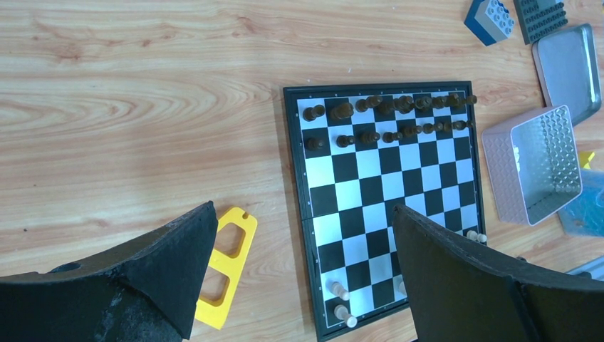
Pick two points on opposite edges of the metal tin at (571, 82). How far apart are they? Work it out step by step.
Actual size ~ 19.0 cm
Opposite edges: (560, 31), (580, 121)
Apparent size = sqrt((580 - 560)**2 + (121 - 31)**2) = 92 px
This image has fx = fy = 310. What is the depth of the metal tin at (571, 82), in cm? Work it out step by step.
Depth = focal length * actual size / apparent size = 310 * 19.0 / 92 = 64.0 cm
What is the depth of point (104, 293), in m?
0.065
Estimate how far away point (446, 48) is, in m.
0.491
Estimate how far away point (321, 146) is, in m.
0.356
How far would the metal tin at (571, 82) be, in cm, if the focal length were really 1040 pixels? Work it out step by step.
Depth = focal length * actual size / apparent size = 1040 * 19.0 / 92 = 214.8 cm
